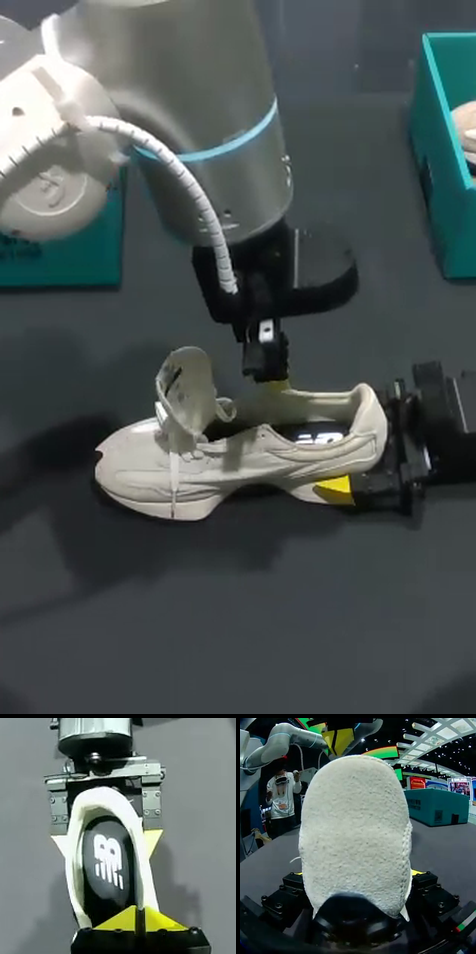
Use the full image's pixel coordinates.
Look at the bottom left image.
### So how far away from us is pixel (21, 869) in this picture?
approximately 28 centimeters

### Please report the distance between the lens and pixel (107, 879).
approximately 24 centimeters

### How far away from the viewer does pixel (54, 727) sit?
approximately 24 centimeters

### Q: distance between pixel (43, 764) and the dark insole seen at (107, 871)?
approximately 19 centimeters

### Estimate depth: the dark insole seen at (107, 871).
approximately 24 centimeters

